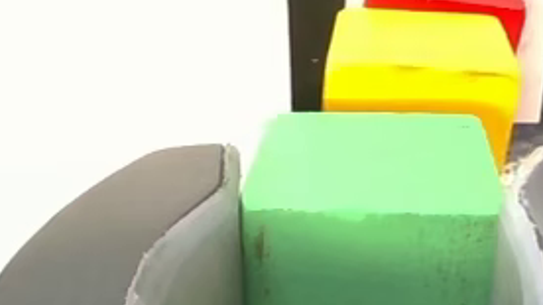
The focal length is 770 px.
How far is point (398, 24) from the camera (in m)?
0.18
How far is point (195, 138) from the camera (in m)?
0.27
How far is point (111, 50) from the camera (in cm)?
25.6
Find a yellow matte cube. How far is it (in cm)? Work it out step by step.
Position in the image: (396, 61)
Opposite edges: (330, 54), (518, 96)
Size in pixels = sqrt((518 - 330)**2 + (96 - 54)**2) = 193 px
True size ~ 4.0 cm
Depth = focal length * true size / size in pixels = 770 * 4.0 / 193 = 16.0 cm
